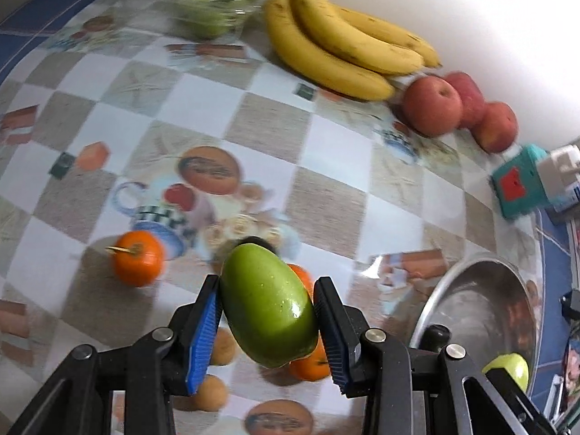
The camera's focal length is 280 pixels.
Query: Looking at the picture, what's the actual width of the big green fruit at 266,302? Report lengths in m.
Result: Just about 0.032 m.
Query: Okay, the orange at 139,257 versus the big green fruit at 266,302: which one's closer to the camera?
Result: Going with the big green fruit.
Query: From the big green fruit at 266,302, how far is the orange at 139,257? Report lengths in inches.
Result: Approximately 3.8 in.
